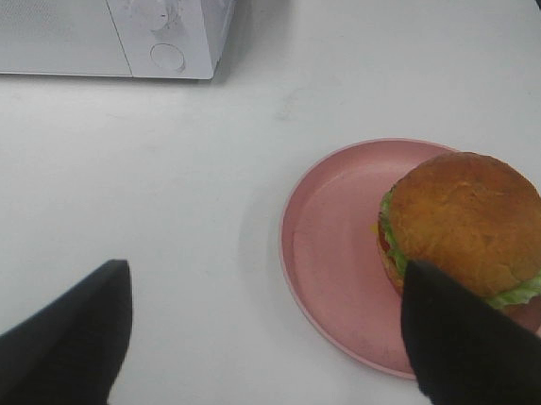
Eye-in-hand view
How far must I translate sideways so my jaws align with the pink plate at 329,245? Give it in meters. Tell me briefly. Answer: Around 0.058 m to the right.
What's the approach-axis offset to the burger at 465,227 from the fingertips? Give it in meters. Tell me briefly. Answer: Roughly 0.166 m.
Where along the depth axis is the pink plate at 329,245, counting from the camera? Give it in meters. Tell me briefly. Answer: Roughly 0.399 m.
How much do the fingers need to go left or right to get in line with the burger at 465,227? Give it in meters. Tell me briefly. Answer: It comes to 0.130 m to the right.
